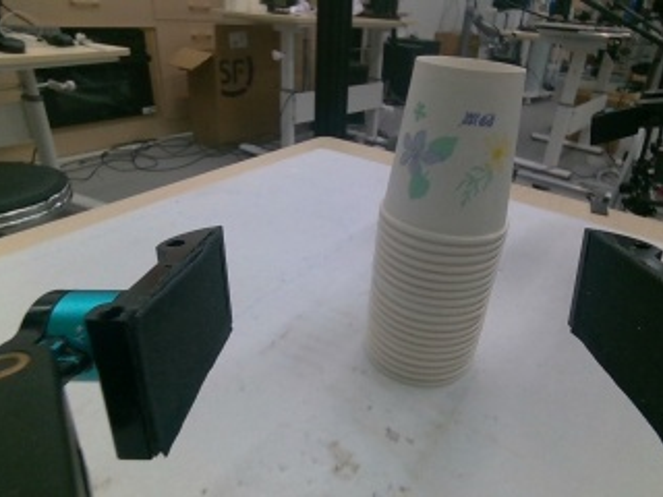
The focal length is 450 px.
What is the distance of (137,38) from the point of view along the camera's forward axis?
244.9 cm

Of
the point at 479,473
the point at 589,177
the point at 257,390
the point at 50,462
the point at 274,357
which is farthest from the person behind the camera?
the point at 589,177

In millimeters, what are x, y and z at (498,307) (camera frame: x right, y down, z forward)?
(129, 46, 340)

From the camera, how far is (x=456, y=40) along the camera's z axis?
399.5cm

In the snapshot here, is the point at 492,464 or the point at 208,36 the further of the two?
the point at 208,36

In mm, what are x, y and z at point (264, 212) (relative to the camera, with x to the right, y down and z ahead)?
(-68, -37, 469)

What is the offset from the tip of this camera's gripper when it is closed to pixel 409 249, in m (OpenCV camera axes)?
(0.024, -0.007, 0.119)

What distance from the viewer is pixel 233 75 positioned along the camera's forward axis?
2.437 m

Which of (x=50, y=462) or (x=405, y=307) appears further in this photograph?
(x=405, y=307)

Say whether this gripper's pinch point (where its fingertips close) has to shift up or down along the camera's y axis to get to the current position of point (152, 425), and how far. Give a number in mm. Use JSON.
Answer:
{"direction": "down", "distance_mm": 20}

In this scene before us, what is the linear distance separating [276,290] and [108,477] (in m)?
0.164

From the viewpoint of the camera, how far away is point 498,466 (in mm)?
221

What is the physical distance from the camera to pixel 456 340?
253 mm

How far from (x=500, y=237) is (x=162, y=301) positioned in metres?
0.193

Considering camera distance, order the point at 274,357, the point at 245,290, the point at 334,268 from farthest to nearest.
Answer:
the point at 334,268 > the point at 245,290 > the point at 274,357

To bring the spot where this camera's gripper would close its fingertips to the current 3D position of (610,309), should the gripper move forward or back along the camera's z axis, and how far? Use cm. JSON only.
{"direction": "back", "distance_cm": 2.4}

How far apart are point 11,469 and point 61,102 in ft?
8.823

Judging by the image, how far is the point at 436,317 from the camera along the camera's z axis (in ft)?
0.799

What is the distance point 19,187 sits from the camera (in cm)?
101.6

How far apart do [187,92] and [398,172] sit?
2808mm

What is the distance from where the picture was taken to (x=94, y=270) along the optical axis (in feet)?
1.195

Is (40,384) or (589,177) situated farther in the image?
(589,177)

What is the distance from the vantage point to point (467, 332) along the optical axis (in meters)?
0.253

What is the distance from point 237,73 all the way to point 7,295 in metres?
2.344

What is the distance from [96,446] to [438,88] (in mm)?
239

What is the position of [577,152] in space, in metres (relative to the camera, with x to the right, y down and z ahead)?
(1.671, -0.656, 2.944)

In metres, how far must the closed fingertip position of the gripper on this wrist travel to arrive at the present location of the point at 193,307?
0.050
